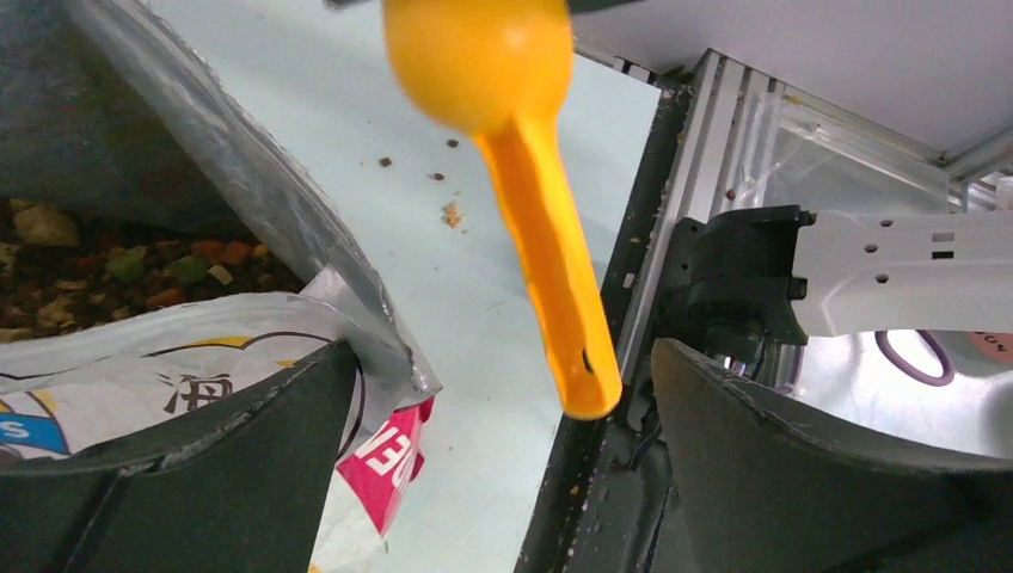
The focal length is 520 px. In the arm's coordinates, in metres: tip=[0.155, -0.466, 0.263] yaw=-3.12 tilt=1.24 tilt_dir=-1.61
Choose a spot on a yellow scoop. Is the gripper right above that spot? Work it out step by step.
Yellow scoop: at (479, 53)
Going straight down, the gripper lands at: (449, 431)
Gap right in the picture ≈ -0.011 m, ignoring height (the point only appears right of the landing spot because of the viewpoint)
Gap up in the picture ≈ 0.086 m
Picture right, in the arm's axes = (cos(yaw), sin(yaw)) = (cos(-3.12), sin(-3.12)) = (-1.000, -0.022)
Picture up, in the arm's axes = (-sin(yaw), cos(yaw)) = (0.022, -1.000)
Move = gap right × picture right + gap up × picture up = -0.011 × (-1.000, -0.022) + 0.086 × (0.022, -1.000) = (0.013, -0.086) m
Goal = tip + move = (0.155, -0.466) + (0.013, -0.086) = (0.168, -0.552) m
Distance to move = √(0.013² + (-0.086)²) = 0.087 m
Lined up (within 0.02 m)? 0.087 ≥ 0.02, so no
